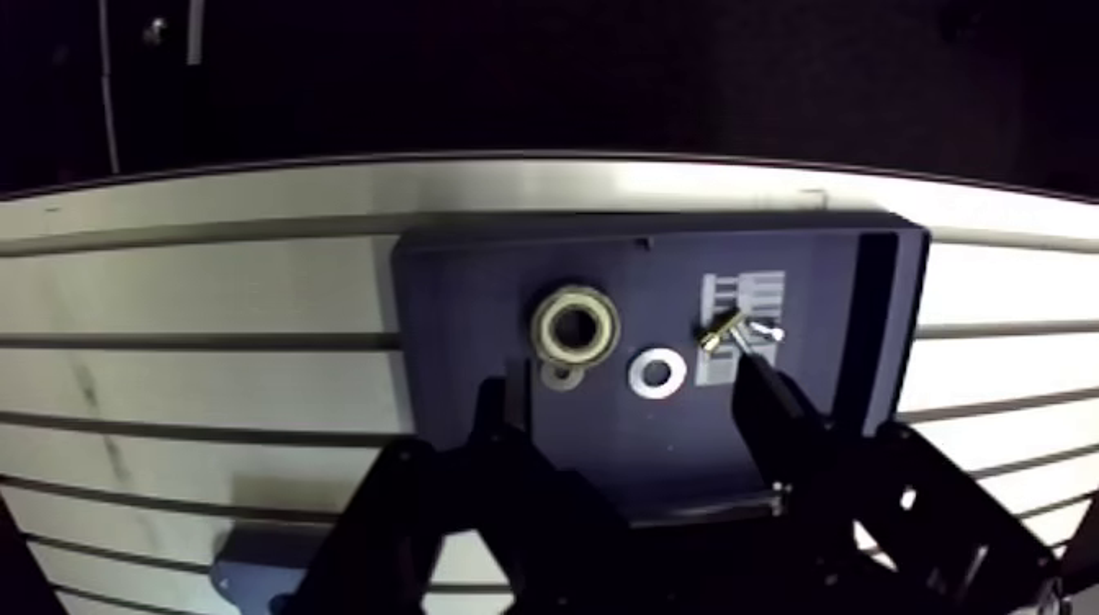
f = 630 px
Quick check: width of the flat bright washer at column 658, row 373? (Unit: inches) approx. 1.0 inches
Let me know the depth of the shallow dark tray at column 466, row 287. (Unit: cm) approx. 24.2 centimetres
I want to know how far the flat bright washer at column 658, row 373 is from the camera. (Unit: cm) approx. 25.8 centimetres
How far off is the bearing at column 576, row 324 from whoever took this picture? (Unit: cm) approx. 24.6 centimetres
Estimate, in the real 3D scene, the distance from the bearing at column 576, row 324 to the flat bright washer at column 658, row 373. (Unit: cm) approx. 4.3 centimetres
